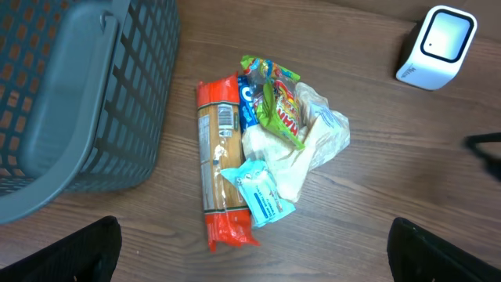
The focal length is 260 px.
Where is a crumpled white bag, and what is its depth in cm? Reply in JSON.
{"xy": [314, 141], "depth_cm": 42.0}
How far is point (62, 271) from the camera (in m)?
0.064
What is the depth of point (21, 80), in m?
0.443
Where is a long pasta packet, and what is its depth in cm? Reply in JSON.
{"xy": [219, 164], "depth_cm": 41.3}
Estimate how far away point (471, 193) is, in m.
0.458
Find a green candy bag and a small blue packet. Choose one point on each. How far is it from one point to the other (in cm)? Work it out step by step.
Green candy bag: pixel (279, 106), depth ~ 39.7 cm
Small blue packet: pixel (262, 195), depth ~ 40.1 cm
Gap in the image plane ~ 14.2 cm
Depth gap = 40.1 - 39.7 = 0.4 cm
Distance = sqrt(gap in the image plane**2 + depth gap**2) = sqrt(14.2**2 + 0.4**2) = 14.2 cm
